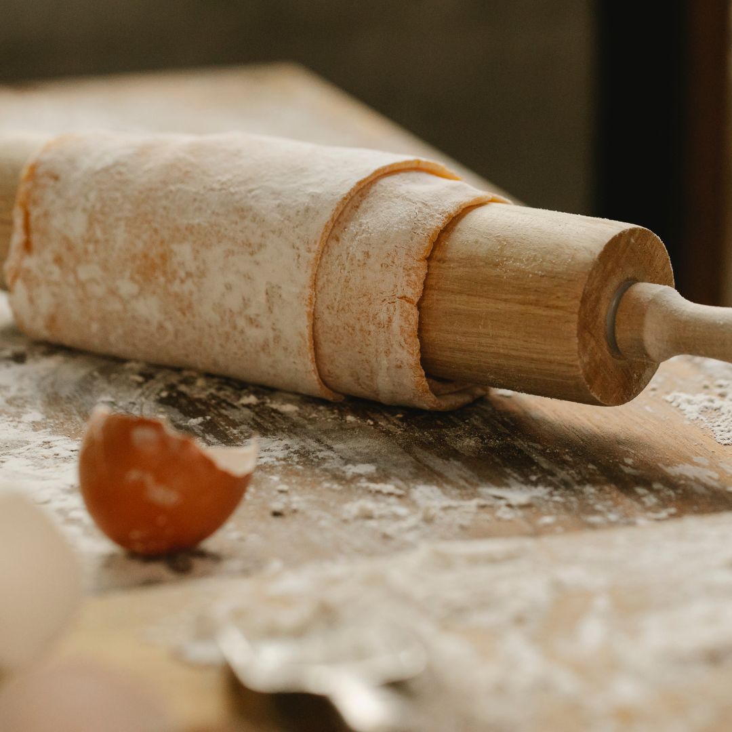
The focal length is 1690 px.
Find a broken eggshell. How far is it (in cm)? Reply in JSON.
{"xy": [158, 482], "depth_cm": 42.9}
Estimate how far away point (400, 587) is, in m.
0.41
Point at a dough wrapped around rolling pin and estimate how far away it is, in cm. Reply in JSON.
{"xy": [236, 257], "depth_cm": 54.6}
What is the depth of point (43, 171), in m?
0.60
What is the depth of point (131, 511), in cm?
43.2
